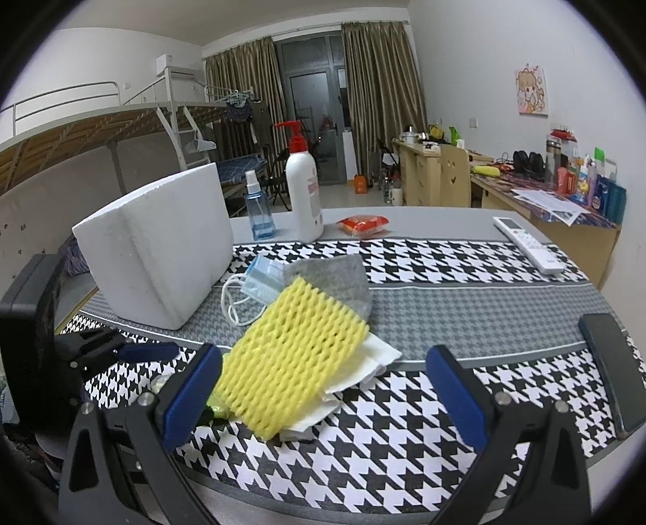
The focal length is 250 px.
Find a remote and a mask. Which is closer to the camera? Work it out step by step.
Remote: pixel (525, 242), depth: about 29.5 cm
Mask: pixel (259, 283), depth: about 21.0 cm
Comparison: 21.0 < 29.5
Closer: mask
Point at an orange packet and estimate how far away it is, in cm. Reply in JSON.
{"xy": [363, 224], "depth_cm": 38.3}
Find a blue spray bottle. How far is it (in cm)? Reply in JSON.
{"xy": [259, 206], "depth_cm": 41.5}
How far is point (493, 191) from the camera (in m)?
0.655
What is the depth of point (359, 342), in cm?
17.1
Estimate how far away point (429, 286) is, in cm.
27.2
